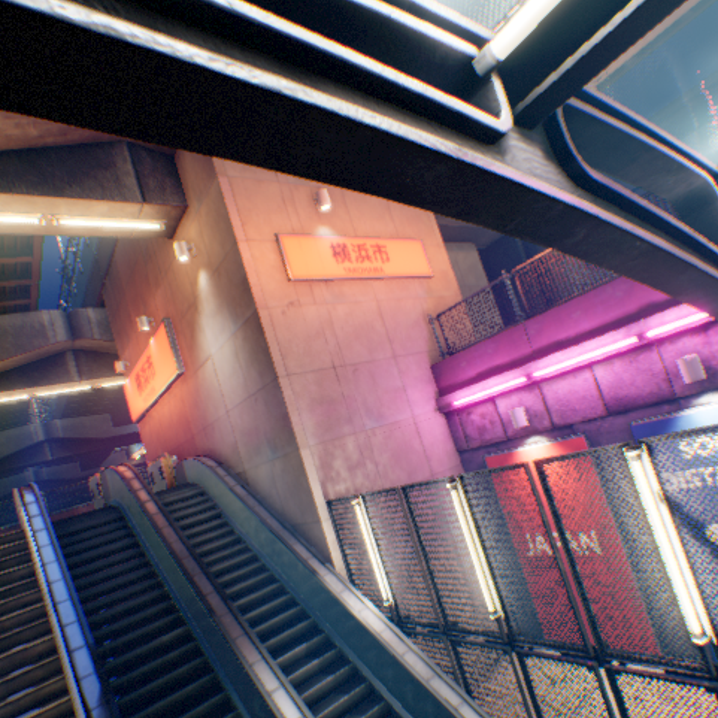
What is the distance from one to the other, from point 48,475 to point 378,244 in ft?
206

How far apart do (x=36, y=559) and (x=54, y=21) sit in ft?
32.8

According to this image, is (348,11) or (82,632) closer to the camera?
(348,11)

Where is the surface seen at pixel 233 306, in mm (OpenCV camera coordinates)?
(-2774, -1111, 10942)

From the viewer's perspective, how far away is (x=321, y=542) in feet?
30.6

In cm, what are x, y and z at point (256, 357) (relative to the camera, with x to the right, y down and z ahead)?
(-220, 2, 1044)

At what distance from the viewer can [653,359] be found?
316 inches

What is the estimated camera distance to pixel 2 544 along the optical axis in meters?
9.99

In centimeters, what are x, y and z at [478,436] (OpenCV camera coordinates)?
(288, 190, 1121)

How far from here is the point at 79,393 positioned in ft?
112

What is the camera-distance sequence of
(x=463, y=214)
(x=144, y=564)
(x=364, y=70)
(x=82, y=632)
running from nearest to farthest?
(x=364, y=70)
(x=463, y=214)
(x=82, y=632)
(x=144, y=564)

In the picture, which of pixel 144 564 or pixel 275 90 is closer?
pixel 275 90

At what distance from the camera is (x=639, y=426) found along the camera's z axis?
8.19m

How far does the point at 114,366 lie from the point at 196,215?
1426 cm

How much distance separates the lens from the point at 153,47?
1150 millimetres

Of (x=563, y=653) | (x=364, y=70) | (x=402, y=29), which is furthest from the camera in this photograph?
(x=563, y=653)

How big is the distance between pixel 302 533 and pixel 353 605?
2.26 metres

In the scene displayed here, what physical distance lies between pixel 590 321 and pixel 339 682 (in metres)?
7.84

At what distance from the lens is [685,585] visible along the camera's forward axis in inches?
169

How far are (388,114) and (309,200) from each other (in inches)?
418

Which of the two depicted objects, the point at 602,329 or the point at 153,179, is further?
the point at 153,179

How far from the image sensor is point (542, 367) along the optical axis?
31.2 ft

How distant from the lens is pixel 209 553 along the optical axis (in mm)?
10704
